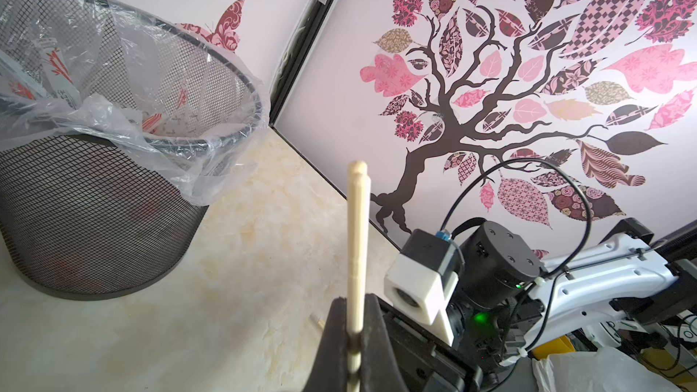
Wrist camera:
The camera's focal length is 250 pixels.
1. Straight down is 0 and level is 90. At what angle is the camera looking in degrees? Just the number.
59
